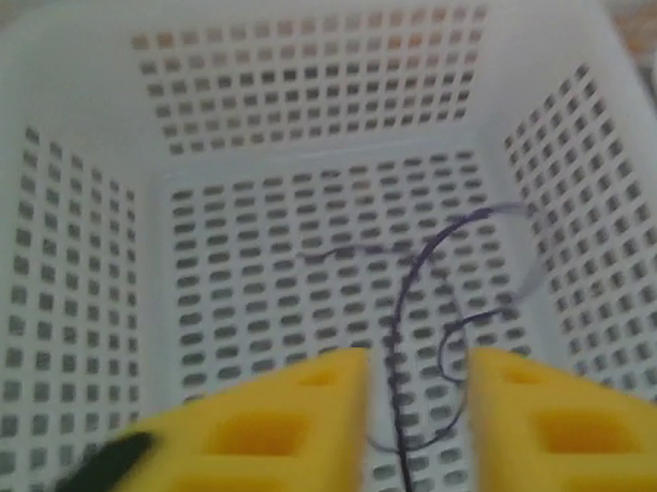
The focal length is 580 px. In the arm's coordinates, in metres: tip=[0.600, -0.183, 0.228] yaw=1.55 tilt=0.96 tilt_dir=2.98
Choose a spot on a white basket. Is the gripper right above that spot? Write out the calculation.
White basket: at (173, 137)
Where the gripper would land: (343, 436)
Gap right in the picture ≈ -0.095 m
Gap up in the picture ≈ 0.136 m
Picture right, in the arm's axes = (cos(yaw), sin(yaw)) = (cos(1.55), sin(1.55)) = (0.021, 1.000)
Picture up, in the arm's axes = (-sin(yaw), cos(yaw)) = (-1.000, 0.021)
Move = gap right × picture right + gap up × picture up = -0.095 × (0.021, 1.000) + 0.136 × (-1.000, 0.021) = (-0.138, -0.092) m
New position = tip + move = (0.600, -0.183) + (-0.138, -0.092) = (0.462, -0.275) m
Length of the move = √((-0.138)² + (-0.092)²) = 0.166 m
Lined up (within 0.02 m)? 0.166 ≥ 0.02, so no
